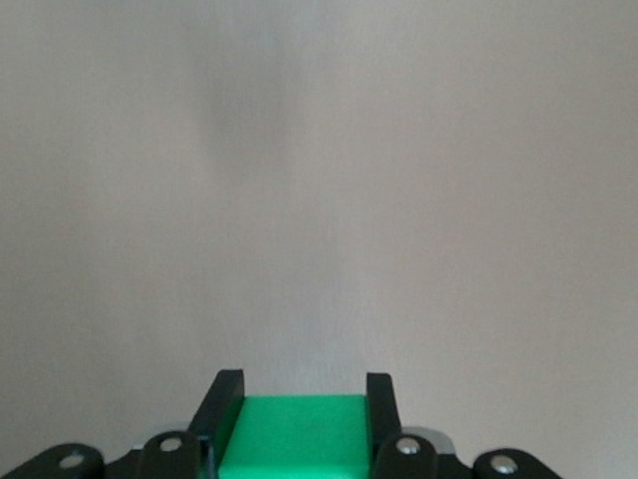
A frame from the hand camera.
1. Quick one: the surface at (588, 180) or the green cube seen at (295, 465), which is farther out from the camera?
The surface at (588, 180)
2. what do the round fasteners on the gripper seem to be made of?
silvery metal
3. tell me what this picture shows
a bright green block sits between the two black fingers of a gripper, in front of a plain grey surface.
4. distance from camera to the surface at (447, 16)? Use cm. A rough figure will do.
Around 27 centimeters
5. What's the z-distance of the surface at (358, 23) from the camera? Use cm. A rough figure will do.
Around 27 centimeters
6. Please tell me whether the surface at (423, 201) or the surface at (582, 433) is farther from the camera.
The surface at (582, 433)
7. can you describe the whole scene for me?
most of the view is a plain, slightly shiny grey surface with soft streaks of light and shadow. at the bottom edge, a black gripper with round silvery fasteners has a bright green block between its fingers. nothing else stands out on the surface.
